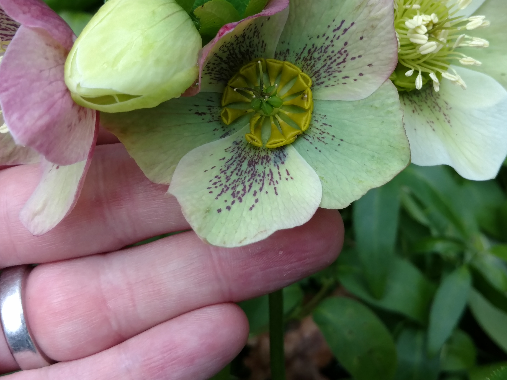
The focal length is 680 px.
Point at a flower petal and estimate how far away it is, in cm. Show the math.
Pixel: (243, 190)
Edge pixels: (169, 190), (319, 190)
Size in pixels = 319 − 169 = 150 px
Real size ≈ 2.9 cm
Depth = focal length × real size / size in pixels = 680 × 2.9 / 150 = 13.1 cm
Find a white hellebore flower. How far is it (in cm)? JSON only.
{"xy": [453, 30], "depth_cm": 15.5}
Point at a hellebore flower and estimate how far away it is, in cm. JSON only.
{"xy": [283, 109], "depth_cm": 14.5}
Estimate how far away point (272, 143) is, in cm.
14.1
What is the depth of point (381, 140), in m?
0.13
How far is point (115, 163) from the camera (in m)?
0.17
